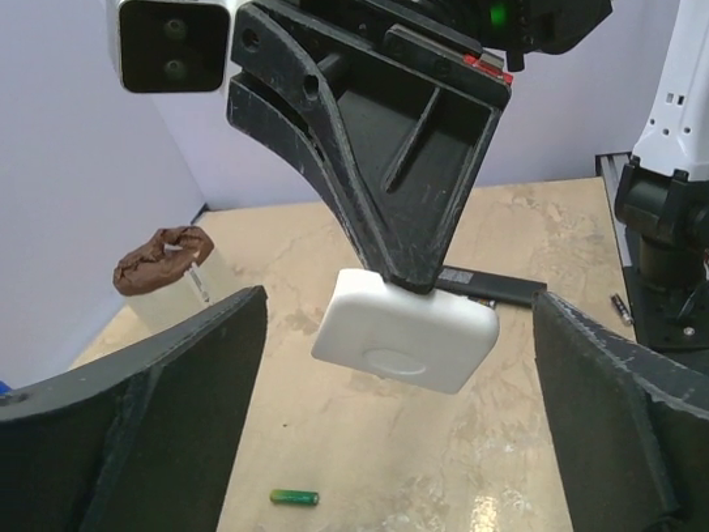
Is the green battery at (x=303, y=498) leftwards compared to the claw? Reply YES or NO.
YES
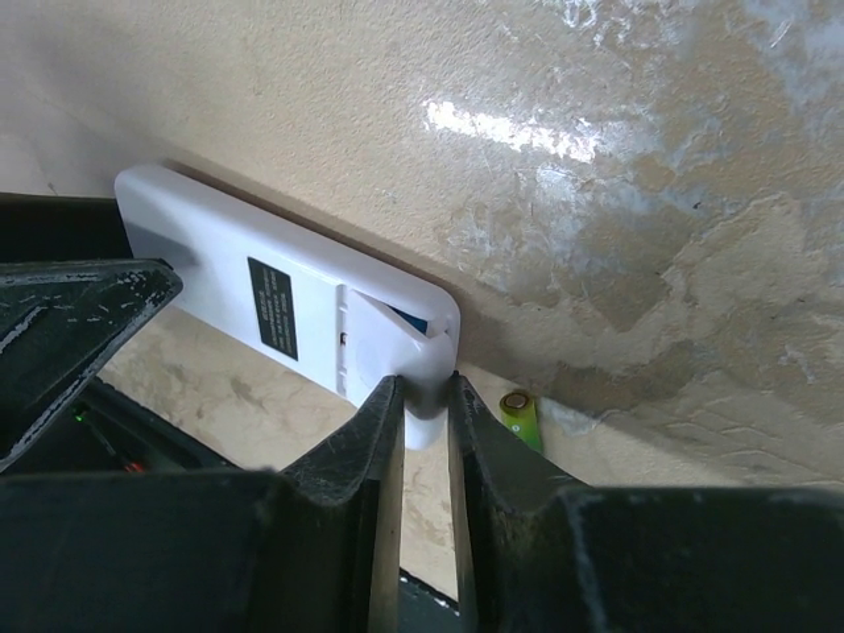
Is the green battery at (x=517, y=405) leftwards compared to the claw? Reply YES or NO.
NO
